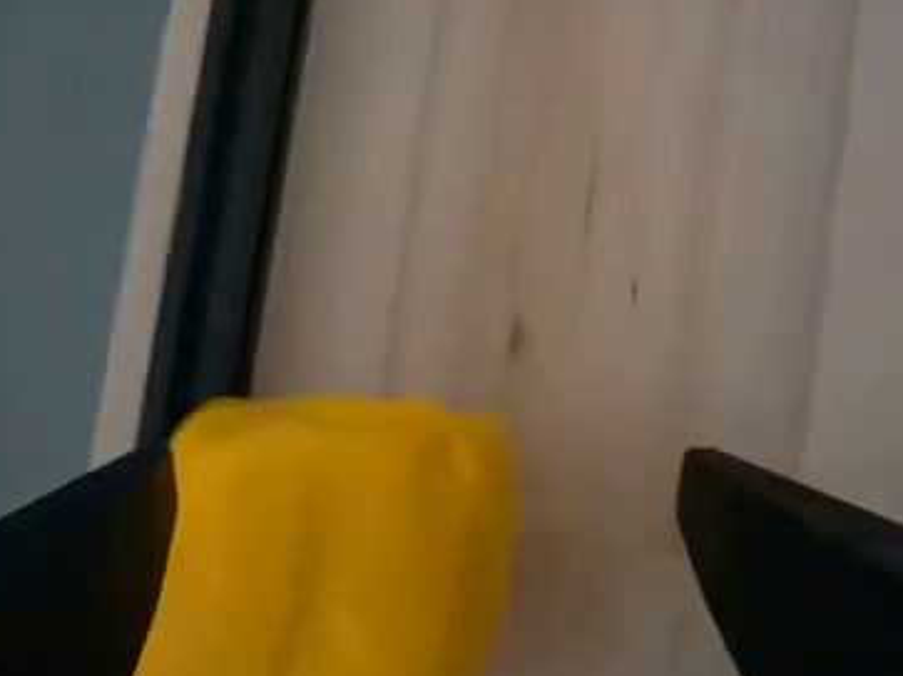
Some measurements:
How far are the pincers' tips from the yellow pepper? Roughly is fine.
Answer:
approx. 3 centimetres
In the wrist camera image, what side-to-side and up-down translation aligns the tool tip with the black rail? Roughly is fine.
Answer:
left by 4 centimetres; up by 3 centimetres
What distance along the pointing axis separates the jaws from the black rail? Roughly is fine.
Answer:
approx. 11 centimetres
